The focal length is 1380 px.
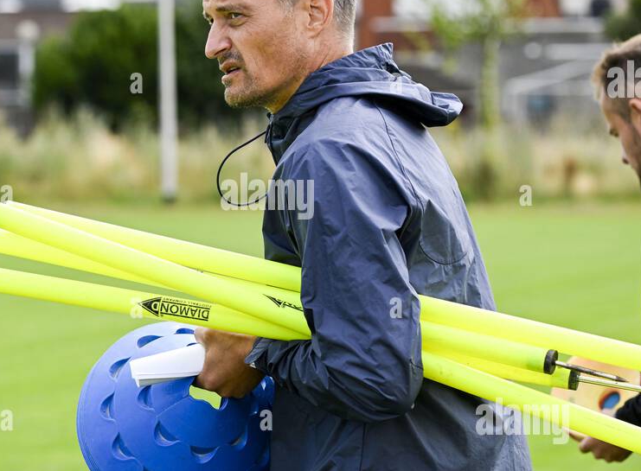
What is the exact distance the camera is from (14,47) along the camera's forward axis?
160 feet

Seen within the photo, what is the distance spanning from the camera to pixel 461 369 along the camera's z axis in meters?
3.15

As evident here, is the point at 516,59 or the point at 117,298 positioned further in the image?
the point at 516,59

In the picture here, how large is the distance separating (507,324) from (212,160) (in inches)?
1035

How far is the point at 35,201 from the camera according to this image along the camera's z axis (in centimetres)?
2878

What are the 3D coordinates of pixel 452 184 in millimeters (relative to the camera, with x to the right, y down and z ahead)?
(321, -124, 3367)

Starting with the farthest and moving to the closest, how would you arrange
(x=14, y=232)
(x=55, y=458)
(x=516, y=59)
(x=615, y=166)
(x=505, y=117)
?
(x=516, y=59)
(x=505, y=117)
(x=615, y=166)
(x=55, y=458)
(x=14, y=232)

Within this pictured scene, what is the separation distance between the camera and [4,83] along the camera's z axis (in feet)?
162

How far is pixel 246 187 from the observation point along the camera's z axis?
20.5 metres

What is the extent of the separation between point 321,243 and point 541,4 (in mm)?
56290

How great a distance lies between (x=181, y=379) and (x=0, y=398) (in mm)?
7672

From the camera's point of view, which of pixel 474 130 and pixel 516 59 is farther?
pixel 516 59

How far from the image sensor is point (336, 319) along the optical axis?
9.60ft

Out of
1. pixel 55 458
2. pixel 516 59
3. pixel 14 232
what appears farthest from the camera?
pixel 516 59

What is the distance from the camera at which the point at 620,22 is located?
44.3 metres

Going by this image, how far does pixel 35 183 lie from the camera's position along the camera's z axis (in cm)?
2913

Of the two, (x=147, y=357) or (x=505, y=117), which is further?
(x=505, y=117)

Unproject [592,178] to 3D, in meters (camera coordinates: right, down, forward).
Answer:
(5.55, -1.16, 28.38)

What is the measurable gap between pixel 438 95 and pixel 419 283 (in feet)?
1.82

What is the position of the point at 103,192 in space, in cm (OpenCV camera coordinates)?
(-459, -92, 2905)

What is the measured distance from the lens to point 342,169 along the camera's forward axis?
9.73 ft

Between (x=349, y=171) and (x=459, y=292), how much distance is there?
49 centimetres

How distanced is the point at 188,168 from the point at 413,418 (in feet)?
86.1
